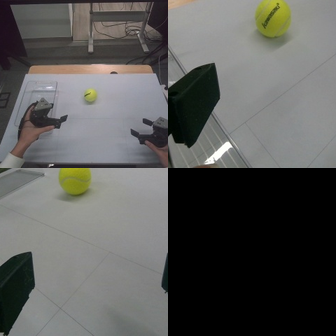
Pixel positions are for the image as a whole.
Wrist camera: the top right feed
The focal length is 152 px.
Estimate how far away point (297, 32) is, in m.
0.307
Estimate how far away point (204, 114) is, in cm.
7.9
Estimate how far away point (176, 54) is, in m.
0.241
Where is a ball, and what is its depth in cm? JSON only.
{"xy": [273, 17], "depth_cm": 24.6}
